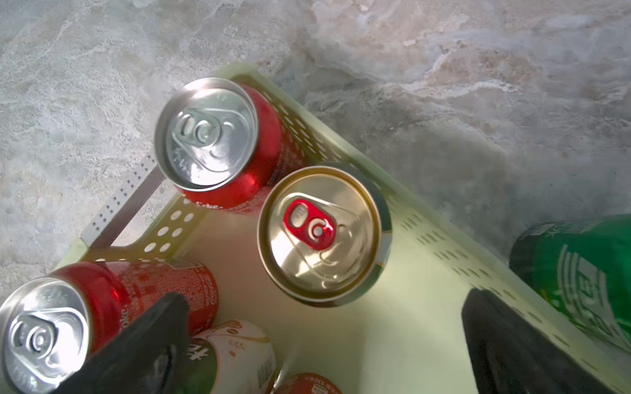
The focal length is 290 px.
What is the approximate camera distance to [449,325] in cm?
20.6

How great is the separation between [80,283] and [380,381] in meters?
0.190

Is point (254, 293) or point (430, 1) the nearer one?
point (254, 293)

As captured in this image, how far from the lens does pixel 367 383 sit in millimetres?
208

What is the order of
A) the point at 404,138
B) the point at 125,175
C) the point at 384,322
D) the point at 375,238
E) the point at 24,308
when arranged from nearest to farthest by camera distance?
the point at 375,238, the point at 24,308, the point at 384,322, the point at 404,138, the point at 125,175

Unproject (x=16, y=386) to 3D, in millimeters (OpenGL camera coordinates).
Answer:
(-133, -78, -134)

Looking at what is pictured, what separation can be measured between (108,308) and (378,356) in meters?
0.169

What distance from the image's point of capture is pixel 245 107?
5.55 inches

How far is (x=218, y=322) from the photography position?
227 millimetres

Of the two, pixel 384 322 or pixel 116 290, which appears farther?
pixel 384 322

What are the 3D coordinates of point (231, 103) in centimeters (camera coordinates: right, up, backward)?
(-4.2, 4.4, -14.4)

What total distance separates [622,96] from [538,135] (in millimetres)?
71

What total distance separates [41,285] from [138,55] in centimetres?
25.1

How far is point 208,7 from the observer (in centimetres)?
30.2

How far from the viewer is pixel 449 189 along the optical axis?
0.227 m

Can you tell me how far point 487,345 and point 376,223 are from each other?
0.180 feet

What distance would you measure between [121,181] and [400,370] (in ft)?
0.938

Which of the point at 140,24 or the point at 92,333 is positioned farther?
the point at 140,24

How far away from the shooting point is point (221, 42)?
0.952 ft

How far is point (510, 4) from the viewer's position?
24.6 centimetres

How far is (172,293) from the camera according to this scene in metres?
0.089

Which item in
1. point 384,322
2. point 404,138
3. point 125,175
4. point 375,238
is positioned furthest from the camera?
point 125,175

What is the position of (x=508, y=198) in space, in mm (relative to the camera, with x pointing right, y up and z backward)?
(149, -1, -218)
